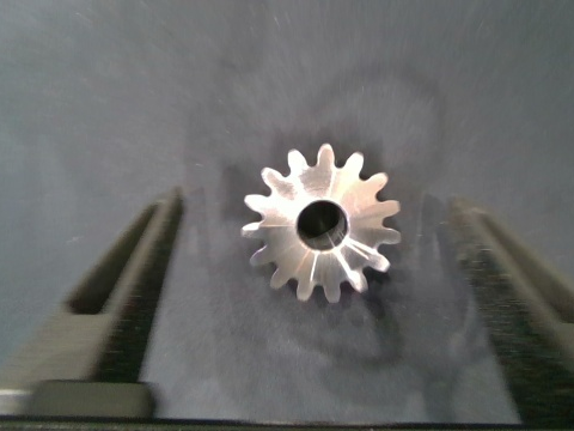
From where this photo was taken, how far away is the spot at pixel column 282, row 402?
6.4 inches
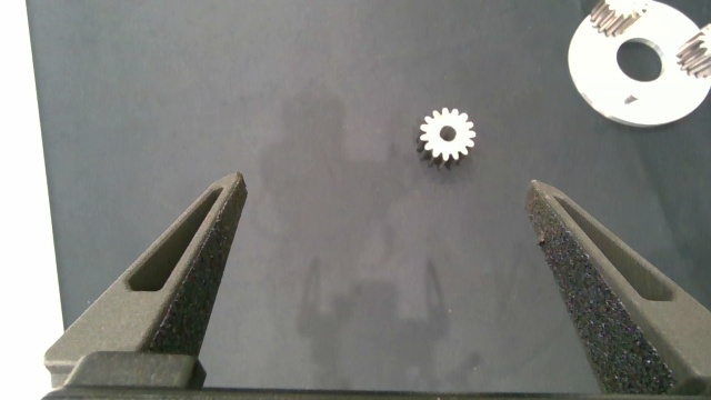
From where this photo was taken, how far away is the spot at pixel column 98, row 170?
14.2 inches
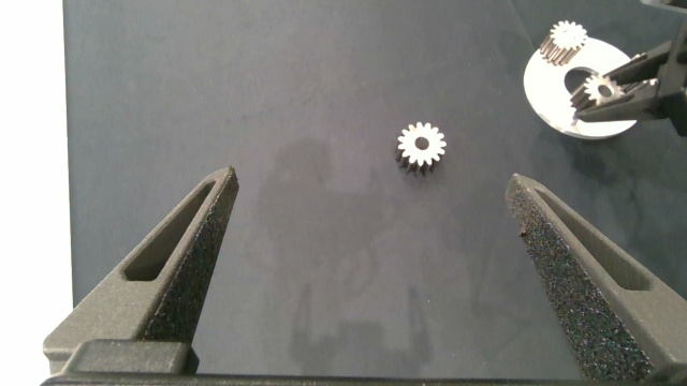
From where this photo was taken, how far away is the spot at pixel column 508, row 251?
14.4 inches
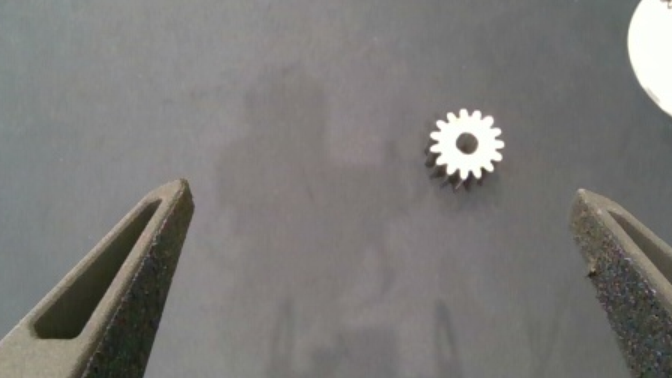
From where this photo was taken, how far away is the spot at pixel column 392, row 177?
14.3 inches
